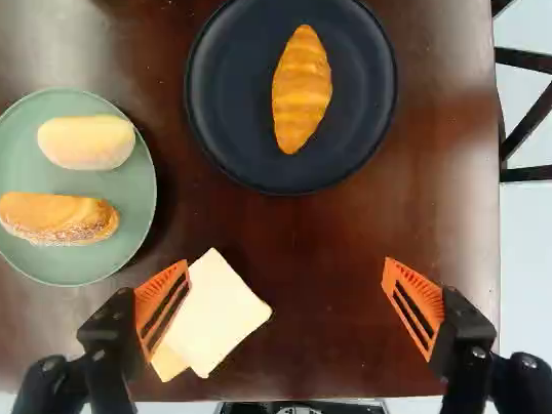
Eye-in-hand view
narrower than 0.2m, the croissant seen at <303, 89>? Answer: yes
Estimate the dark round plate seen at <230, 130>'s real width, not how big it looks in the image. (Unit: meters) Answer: 0.254
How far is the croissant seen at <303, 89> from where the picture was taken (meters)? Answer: 0.259
